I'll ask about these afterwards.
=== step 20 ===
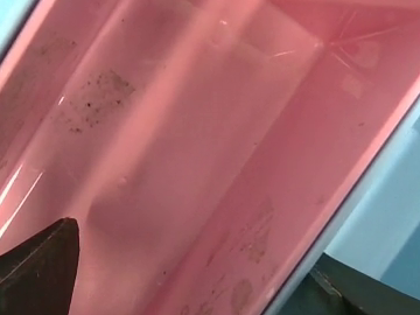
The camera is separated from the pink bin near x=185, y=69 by 6 inches.
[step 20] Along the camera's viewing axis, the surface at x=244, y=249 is 5 inches out.
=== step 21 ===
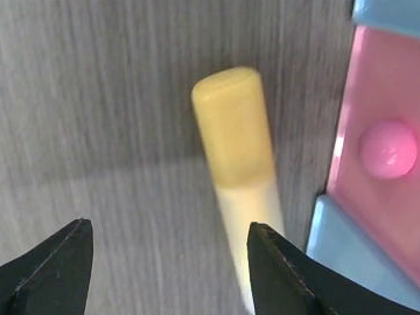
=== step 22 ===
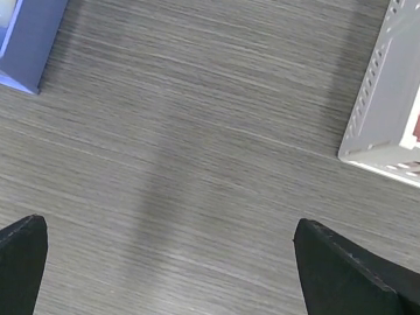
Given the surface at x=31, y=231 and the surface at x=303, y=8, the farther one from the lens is the surface at x=303, y=8.
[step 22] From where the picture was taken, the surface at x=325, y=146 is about 12 inches away.
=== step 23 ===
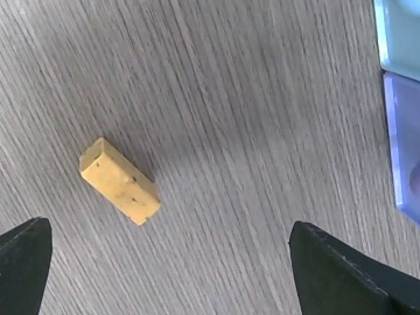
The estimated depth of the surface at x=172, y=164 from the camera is 8 inches.
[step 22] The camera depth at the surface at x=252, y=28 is 12 inches.
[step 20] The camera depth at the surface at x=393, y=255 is 7 inches.
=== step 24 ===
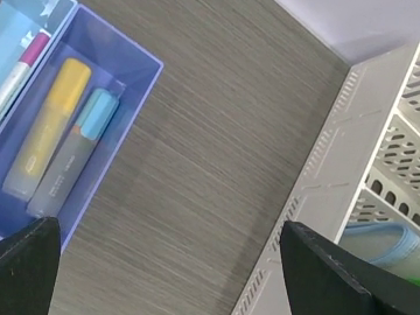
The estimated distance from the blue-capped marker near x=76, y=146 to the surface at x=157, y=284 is 5 inches.
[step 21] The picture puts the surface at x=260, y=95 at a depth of 6 inches.
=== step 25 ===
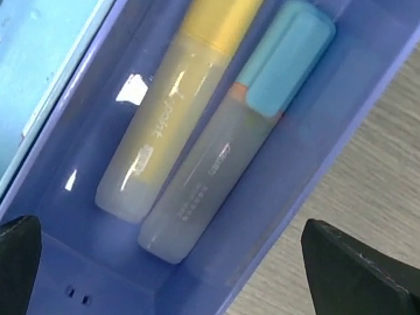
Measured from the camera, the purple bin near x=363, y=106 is 5 inches away.
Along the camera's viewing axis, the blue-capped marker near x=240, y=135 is 7 inches out.
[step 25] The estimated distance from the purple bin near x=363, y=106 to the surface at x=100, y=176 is 5 inches.
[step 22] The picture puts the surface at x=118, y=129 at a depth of 12 inches.
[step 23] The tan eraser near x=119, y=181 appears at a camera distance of 7 inches.
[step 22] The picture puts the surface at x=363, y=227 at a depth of 12 inches.
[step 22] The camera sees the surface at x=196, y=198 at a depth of 12 inches.
